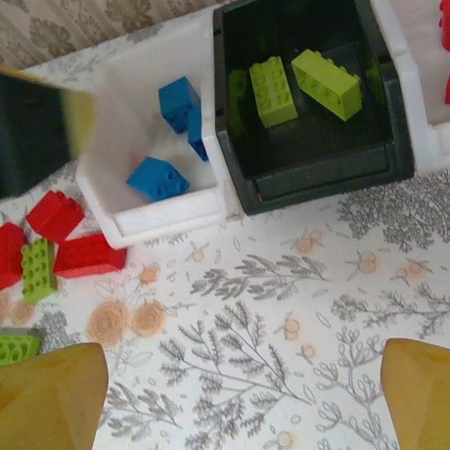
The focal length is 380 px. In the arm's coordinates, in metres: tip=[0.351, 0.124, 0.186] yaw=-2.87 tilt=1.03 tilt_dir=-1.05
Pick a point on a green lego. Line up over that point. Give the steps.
Green lego: at (327, 82)
Going straight down, the gripper lands at: (352, 406)
Error right in the picture ≈ 0.024 m, ignoring height (the point only appears left of the landing spot because of the viewpoint)
Error up in the picture ≈ 0.228 m
Picture right, in the arm's axes = (cos(yaw), sin(yaw)) = (cos(-2.87), sin(-2.87)) = (-0.963, -0.268)
Picture up, in the arm's axes = (-sin(yaw), cos(yaw)) = (0.268, -0.963)
Move = error right * picture right + error up * picture up = 0.024 * (-0.963, -0.268) + 0.228 * (0.268, -0.963) = (0.038, -0.226) m
Goal = tip + move = (0.351, 0.124) + (0.038, -0.226) = (0.389, -0.102) m
Length of the move = sqrt(0.038^2 + (-0.226)^2) = 0.229 m
Lined up already (within 0.02 m)? 0.229 >= 0.02, so no
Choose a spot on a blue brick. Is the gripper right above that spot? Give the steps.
Blue brick: at (194, 126)
Going straight down, the gripper lands at: (352, 406)
Error right in the picture ≈ -0.094 m
Error up in the picture ≈ 0.225 m
Picture right, in the arm's axes = (cos(yaw), sin(yaw)) = (cos(-2.87), sin(-2.87)) = (-0.963, -0.268)
Picture up, in the arm's axes = (-sin(yaw), cos(yaw)) = (0.268, -0.963)
Move = error right * picture right + error up * picture up = -0.094 * (-0.963, -0.268) + 0.225 * (0.268, -0.963) = (0.151, -0.191) m
Goal = tip + move = (0.351, 0.124) + (0.151, -0.191) = (0.502, -0.067) m
Length of the move = sqrt(0.151^2 + (-0.191)^2) = 0.243 m
Lined up (within 0.02 m)? 0.243 >= 0.02, so no
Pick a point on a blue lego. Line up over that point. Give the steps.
Blue lego: at (155, 178)
Going straight down, the gripper lands at: (352, 406)
Error right in the picture ≈ -0.135 m
Error up in the picture ≈ 0.184 m
Picture right, in the arm's axes = (cos(yaw), sin(yaw)) = (cos(-2.87), sin(-2.87)) = (-0.963, -0.268)
Picture up, in the arm's axes = (-sin(yaw), cos(yaw)) = (0.268, -0.963)
Move = error right * picture right + error up * picture up = -0.135 * (-0.963, -0.268) + 0.184 * (0.268, -0.963) = (0.179, -0.141) m
Goal = tip + move = (0.351, 0.124) + (0.179, -0.141) = (0.530, -0.017) m
Length of the move = sqrt(0.179^2 + (-0.141)^2) = 0.228 m
Lined up already (within 0.02 m)? 0.228 >= 0.02, so no
